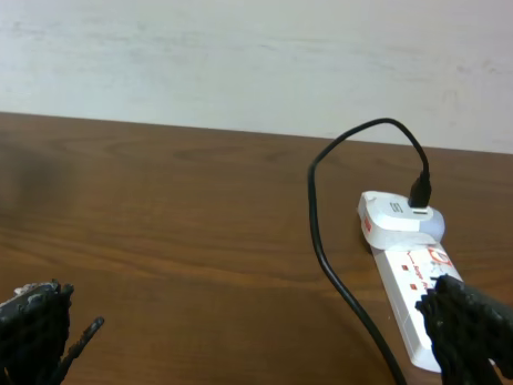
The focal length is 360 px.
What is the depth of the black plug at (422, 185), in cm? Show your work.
Physical size ≈ 3.5 cm
Edges: (416, 207), (426, 172)
Size in the image = sqrt((426 - 416)^2 + (207 - 172)^2) = 36 px
Depth = focal length * physical size / size in the image = 360 * 3.5 / 36 = 35.0 cm
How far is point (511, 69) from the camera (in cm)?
53.5
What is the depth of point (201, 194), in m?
0.442
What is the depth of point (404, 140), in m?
0.601
